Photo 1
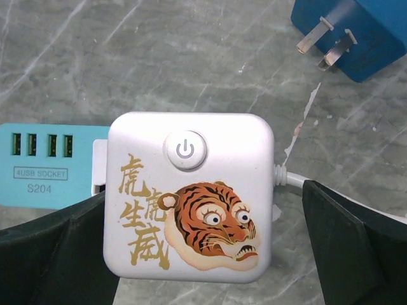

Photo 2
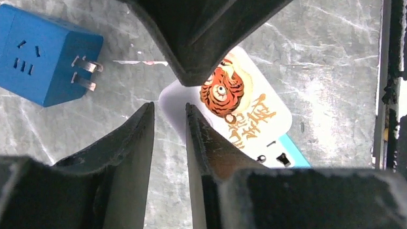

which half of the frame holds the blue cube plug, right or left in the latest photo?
left
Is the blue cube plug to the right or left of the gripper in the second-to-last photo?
right
